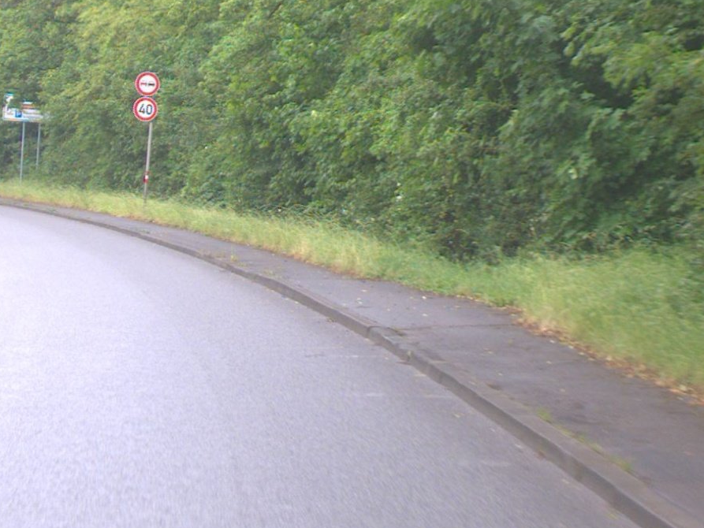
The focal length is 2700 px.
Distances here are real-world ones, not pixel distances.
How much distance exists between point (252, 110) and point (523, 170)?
27825 millimetres

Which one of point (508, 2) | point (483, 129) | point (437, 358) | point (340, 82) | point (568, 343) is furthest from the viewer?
point (340, 82)

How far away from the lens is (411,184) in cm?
4505

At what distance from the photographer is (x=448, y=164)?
37.4 meters

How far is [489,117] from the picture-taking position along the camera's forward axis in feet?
101

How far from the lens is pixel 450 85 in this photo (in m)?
36.6

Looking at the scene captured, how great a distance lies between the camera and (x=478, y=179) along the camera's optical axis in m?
36.6

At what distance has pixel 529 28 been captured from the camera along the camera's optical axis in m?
30.6

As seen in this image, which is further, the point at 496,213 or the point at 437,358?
the point at 496,213

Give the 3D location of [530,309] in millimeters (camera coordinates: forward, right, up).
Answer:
(26582, 1753, -439)

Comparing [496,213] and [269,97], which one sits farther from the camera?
[269,97]

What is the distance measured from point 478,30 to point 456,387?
1401cm

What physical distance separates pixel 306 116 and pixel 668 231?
22768 mm

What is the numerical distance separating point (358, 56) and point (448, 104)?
1377cm

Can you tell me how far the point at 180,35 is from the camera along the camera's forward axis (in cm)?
7841

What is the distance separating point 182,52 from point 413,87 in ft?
130

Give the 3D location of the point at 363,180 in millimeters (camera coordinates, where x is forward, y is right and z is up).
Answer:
(46167, 198, 1406)

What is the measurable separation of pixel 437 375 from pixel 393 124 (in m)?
26.0

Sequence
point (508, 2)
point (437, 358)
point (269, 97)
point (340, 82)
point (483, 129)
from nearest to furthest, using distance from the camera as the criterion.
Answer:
point (437, 358) < point (508, 2) < point (483, 129) < point (340, 82) < point (269, 97)

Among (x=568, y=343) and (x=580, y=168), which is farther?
(x=580, y=168)

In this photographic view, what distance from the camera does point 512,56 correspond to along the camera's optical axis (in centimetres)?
3258

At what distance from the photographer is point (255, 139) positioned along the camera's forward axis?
59.9 metres

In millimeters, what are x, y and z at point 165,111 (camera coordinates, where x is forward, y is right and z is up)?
(66667, -4591, 3749)
